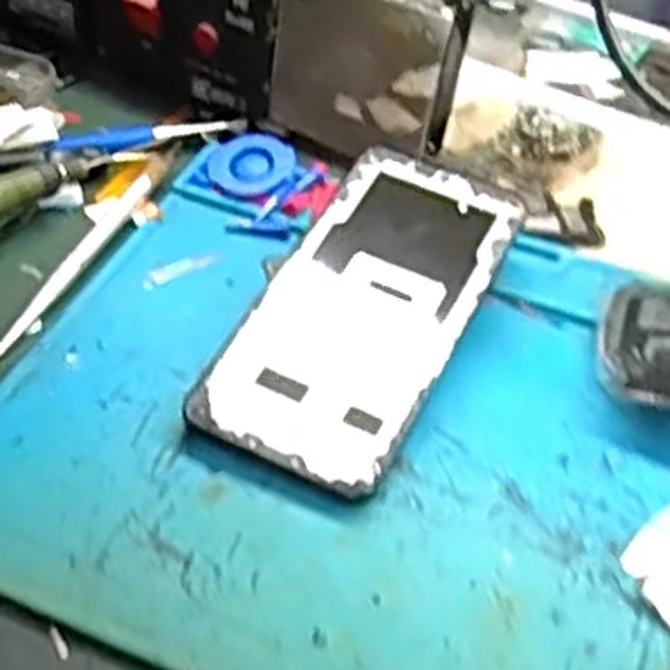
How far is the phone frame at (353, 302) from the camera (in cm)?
42.9
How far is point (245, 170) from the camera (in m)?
0.495
